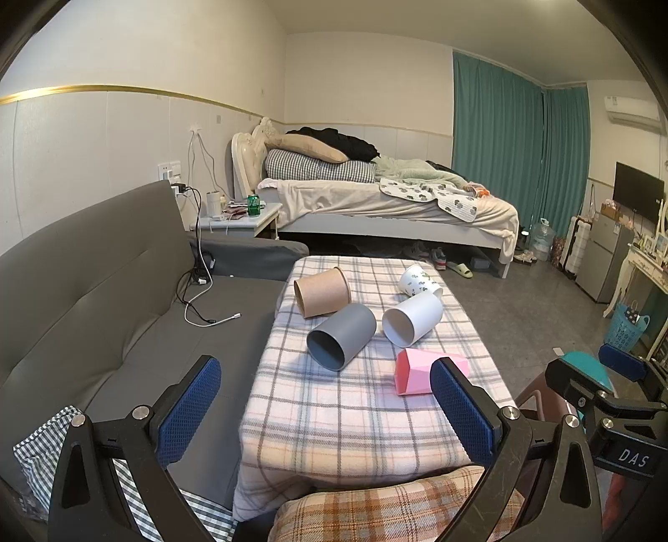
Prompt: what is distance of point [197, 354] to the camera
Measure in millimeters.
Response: 647

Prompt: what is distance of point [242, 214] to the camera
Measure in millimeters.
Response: 1290

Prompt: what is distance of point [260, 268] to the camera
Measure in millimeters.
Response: 1032

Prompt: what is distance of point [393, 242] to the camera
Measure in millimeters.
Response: 2027

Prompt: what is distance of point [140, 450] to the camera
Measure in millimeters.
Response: 46

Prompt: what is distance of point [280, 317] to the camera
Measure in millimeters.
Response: 486

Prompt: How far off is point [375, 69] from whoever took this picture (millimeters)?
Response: 2217

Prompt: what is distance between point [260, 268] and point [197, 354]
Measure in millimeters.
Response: 478

